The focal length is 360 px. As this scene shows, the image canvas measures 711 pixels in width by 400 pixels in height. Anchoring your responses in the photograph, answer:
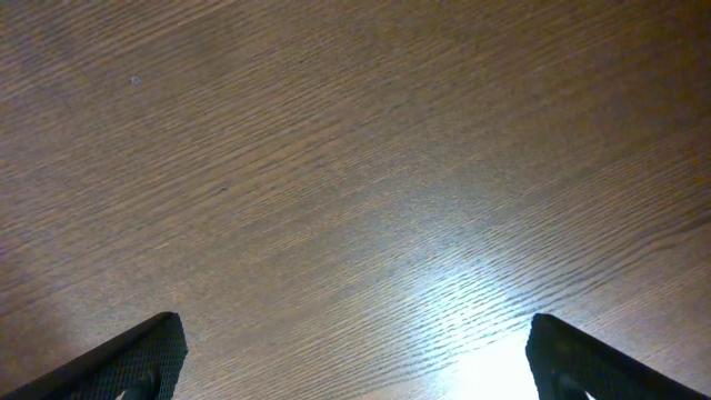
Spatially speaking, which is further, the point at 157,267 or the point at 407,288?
the point at 407,288

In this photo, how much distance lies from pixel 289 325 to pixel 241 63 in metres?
0.166

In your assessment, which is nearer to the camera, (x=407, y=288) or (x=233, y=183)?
(x=233, y=183)

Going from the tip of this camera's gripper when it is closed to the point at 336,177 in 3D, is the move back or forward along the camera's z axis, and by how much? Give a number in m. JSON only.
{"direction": "forward", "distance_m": 0.130}

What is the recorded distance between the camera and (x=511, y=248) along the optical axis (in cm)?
25.2

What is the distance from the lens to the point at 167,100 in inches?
7.98

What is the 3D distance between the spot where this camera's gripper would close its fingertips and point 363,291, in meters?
0.150

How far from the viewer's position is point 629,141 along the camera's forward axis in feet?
0.823

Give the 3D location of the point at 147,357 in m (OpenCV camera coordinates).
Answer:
(-0.045, 0.035, 0.079)

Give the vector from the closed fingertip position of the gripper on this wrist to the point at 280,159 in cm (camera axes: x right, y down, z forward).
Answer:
(-4.3, -5.9, 12.3)

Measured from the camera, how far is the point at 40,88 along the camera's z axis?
0.631 ft

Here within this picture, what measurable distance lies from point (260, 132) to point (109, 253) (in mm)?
116

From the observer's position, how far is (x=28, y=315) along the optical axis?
0.698ft

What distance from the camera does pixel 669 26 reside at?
0.239 meters

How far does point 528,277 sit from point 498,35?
6.56 inches

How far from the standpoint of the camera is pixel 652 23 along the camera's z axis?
0.237 m

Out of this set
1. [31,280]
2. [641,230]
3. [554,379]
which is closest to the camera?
[554,379]

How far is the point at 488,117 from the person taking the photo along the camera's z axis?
0.762 ft

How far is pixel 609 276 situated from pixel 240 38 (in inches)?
11.99

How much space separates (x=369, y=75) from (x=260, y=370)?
205mm

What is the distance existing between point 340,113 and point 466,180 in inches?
3.67

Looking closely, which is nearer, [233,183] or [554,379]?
[554,379]

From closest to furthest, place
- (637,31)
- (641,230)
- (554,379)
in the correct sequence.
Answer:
(554,379) < (637,31) < (641,230)

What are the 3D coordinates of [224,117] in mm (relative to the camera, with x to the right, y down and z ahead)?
(-74, -47, 209)

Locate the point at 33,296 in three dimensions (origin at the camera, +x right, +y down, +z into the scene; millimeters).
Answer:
(-188, 58, 211)

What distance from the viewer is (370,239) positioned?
0.236 m

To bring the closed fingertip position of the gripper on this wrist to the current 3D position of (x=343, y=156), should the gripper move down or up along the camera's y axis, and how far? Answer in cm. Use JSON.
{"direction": "up", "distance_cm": 6.1}
